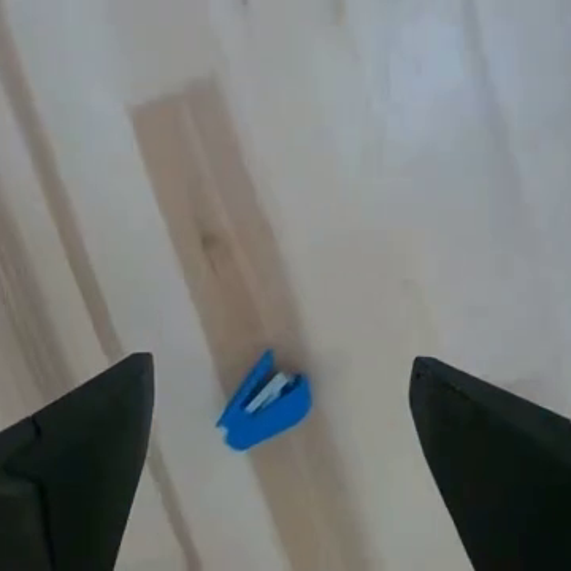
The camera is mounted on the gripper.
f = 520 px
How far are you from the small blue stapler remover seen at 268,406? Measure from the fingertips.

~99 millimeters.

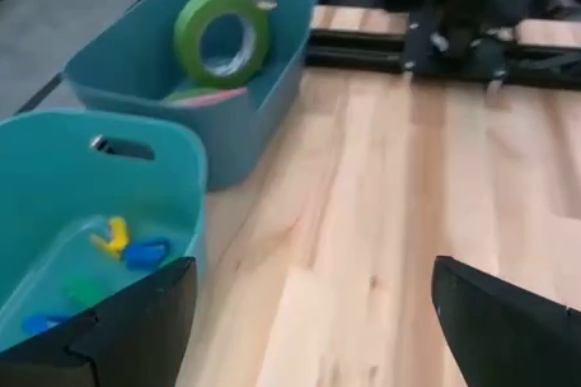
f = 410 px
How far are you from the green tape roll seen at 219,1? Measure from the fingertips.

~436 millimeters.

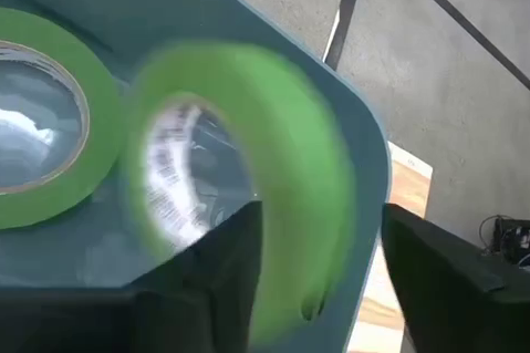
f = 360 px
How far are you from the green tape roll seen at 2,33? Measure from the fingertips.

~207 millimeters.

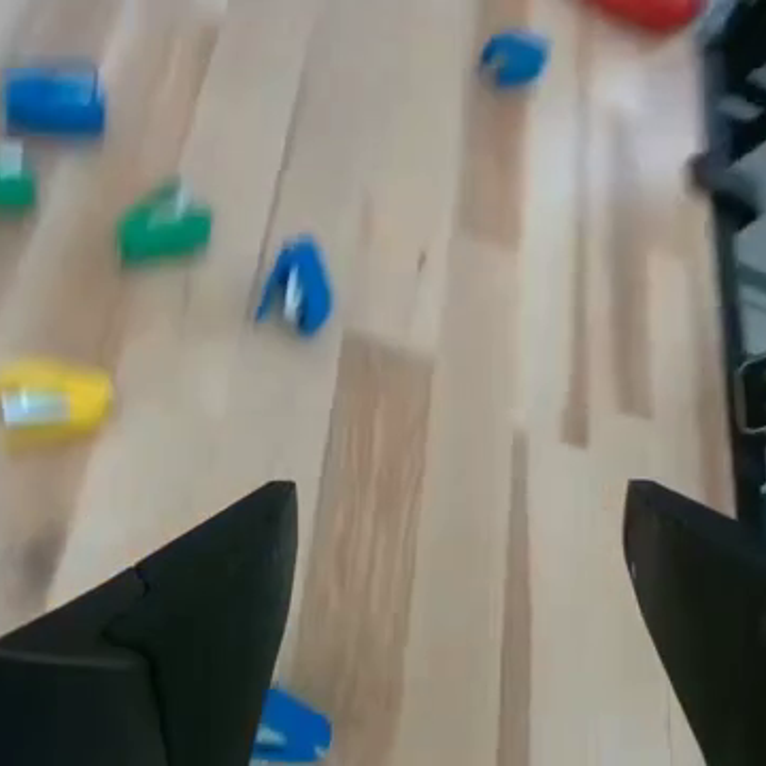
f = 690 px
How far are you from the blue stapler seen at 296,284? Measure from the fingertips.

~204 millimeters.

